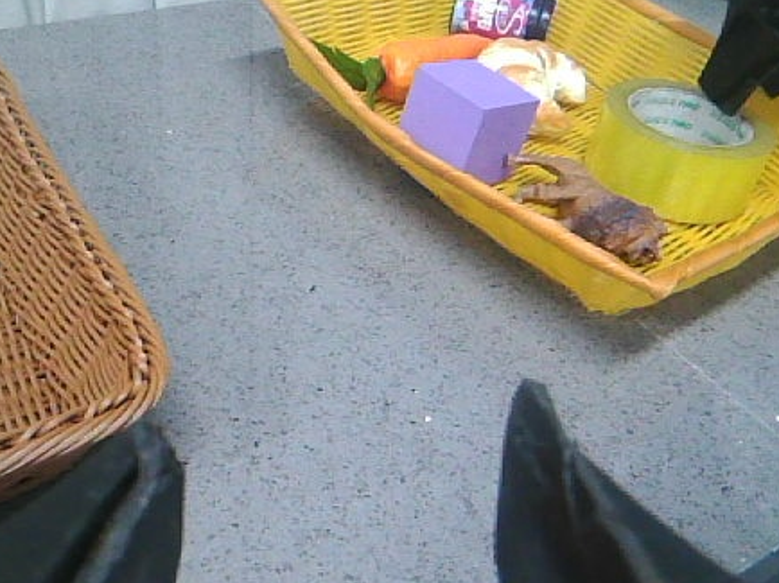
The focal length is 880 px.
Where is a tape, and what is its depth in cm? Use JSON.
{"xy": [666, 149], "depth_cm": 54.4}
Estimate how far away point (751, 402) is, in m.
0.458
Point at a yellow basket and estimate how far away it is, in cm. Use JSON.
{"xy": [354, 0], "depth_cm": 69.1}
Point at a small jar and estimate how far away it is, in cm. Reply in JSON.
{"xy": [490, 9], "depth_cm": 70.1}
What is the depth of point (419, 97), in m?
0.561
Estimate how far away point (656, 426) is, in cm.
43.8
